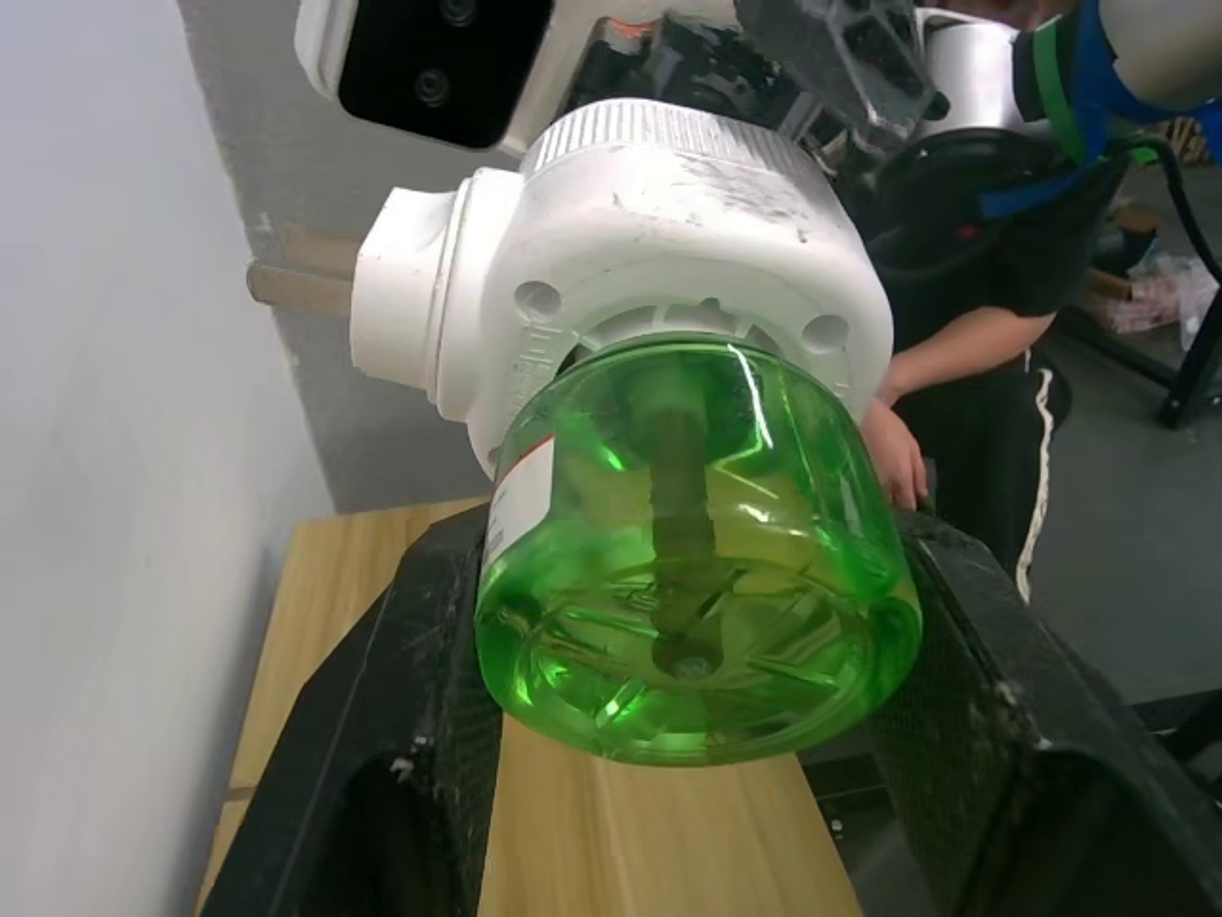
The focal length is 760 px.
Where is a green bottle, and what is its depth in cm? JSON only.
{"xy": [697, 597], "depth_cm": 6.5}
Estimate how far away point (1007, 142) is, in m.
0.252
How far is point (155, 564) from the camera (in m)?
0.330
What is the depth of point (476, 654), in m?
0.069
